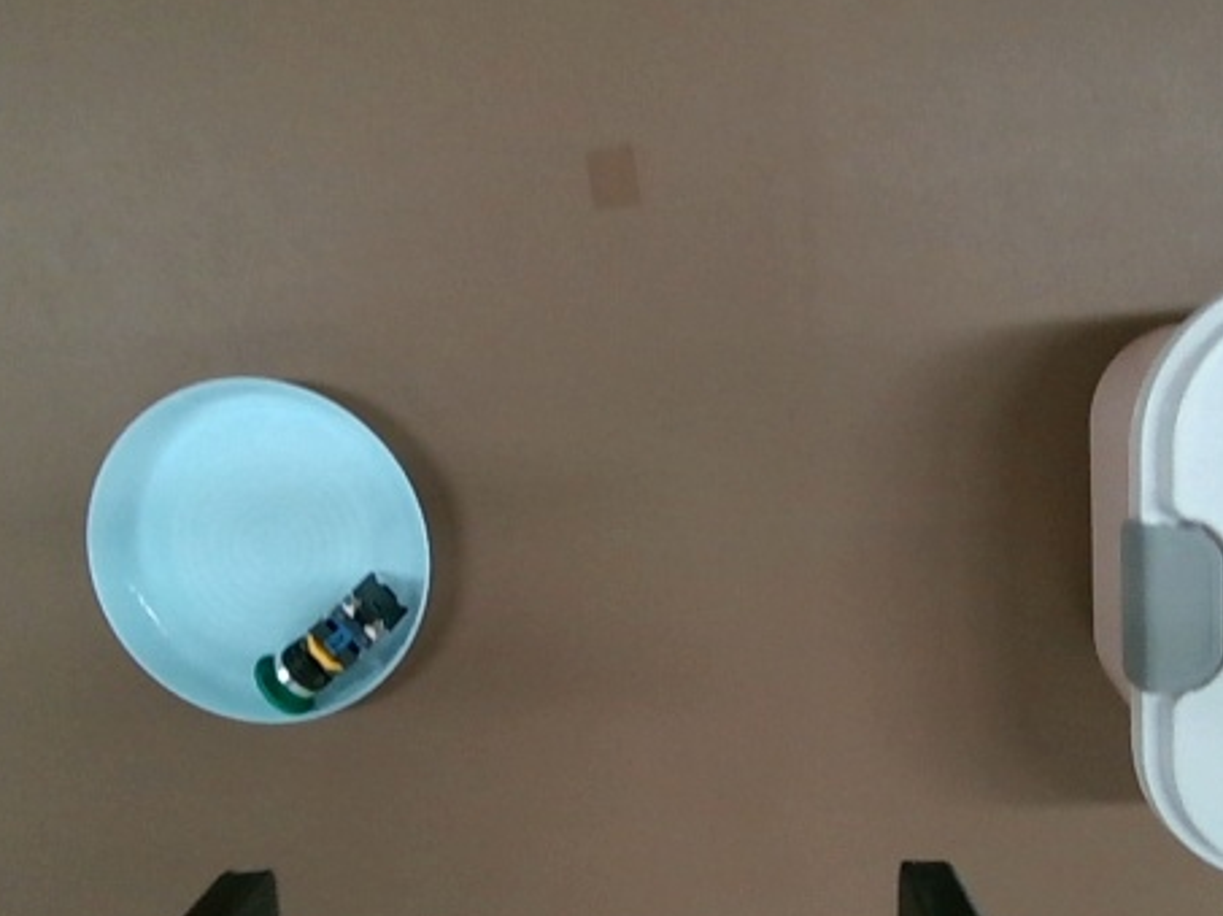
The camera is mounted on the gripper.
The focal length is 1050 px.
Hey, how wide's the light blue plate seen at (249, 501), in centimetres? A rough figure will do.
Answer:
Something like 18 centimetres.
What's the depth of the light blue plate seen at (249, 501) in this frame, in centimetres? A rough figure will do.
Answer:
Estimated at 56 centimetres.
